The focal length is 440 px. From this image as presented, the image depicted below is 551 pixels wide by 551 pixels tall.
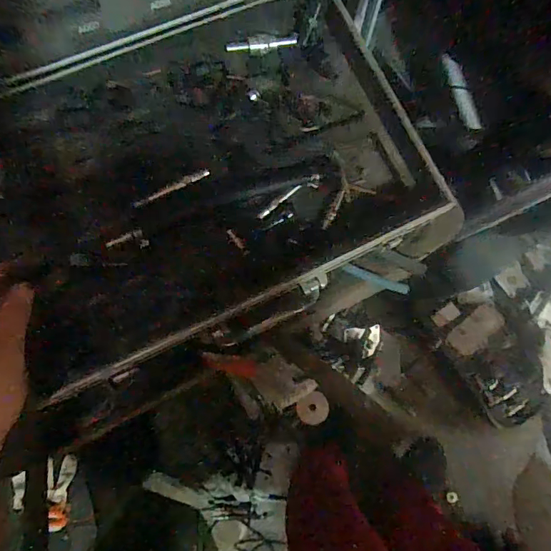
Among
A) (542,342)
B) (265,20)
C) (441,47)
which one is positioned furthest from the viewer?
(542,342)

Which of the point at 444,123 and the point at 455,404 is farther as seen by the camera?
the point at 455,404

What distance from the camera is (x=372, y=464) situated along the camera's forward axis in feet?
4.017

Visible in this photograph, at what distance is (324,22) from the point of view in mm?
492

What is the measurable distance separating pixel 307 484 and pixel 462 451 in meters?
0.435

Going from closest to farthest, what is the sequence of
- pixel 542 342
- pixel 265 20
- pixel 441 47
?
pixel 265 20
pixel 441 47
pixel 542 342

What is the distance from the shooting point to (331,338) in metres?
1.216

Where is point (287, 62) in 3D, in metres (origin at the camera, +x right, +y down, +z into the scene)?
(0.013, -0.242, 0.500)

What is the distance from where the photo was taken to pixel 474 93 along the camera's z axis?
2.374ft

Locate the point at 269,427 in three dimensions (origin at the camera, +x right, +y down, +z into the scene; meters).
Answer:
(-0.017, 0.425, 1.229)

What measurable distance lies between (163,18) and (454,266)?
1.005 m

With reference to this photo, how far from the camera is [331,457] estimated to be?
4.035 ft

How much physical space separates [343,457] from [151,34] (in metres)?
1.133

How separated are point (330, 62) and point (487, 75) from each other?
34.2 centimetres

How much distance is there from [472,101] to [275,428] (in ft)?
3.050

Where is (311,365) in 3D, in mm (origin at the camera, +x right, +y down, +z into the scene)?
(101, 252, 1232)

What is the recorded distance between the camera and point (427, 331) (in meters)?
1.234

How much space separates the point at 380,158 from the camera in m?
0.504

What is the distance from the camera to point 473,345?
4.018ft

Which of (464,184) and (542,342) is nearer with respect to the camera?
(464,184)

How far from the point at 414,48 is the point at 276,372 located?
850mm

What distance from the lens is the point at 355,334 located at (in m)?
1.213

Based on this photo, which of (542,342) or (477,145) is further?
(542,342)
